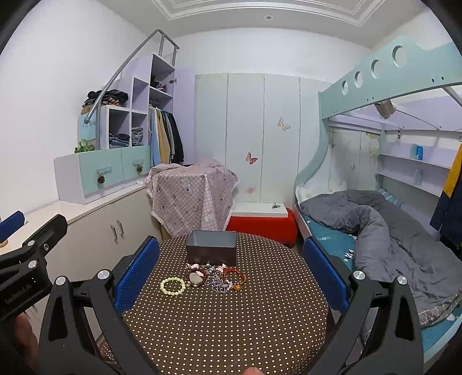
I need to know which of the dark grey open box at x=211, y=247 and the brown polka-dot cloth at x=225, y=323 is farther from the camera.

The dark grey open box

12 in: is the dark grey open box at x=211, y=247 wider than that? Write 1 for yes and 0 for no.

0

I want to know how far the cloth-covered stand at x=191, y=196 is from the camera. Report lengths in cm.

126.8 cm

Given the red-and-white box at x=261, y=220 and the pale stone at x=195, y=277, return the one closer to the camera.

The pale stone

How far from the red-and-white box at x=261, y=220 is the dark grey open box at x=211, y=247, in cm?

124.5 cm

